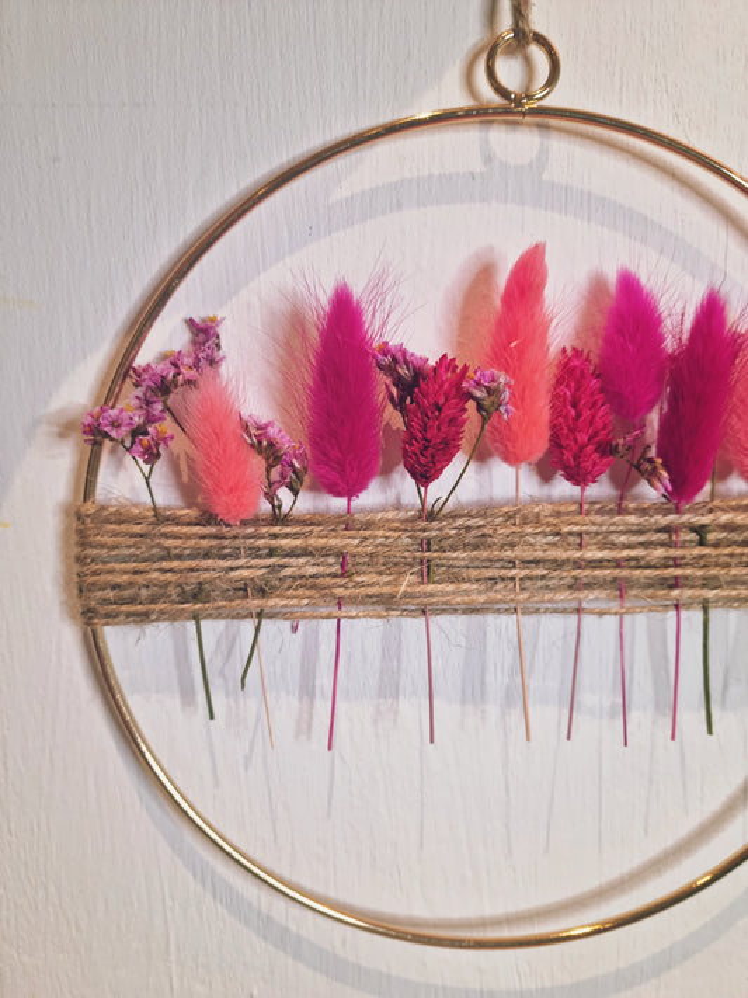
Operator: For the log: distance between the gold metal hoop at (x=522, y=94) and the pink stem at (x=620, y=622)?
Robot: Best guess: 5.0 inches.
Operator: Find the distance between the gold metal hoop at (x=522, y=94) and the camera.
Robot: The gold metal hoop at (x=522, y=94) sits about 9.5 inches away.
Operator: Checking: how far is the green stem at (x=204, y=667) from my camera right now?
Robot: I'd estimate 9.8 inches.
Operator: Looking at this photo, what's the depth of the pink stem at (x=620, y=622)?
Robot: Its depth is about 9.8 inches.
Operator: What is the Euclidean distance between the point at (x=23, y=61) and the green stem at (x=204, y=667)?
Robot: Roughly 6.0 inches in a straight line.
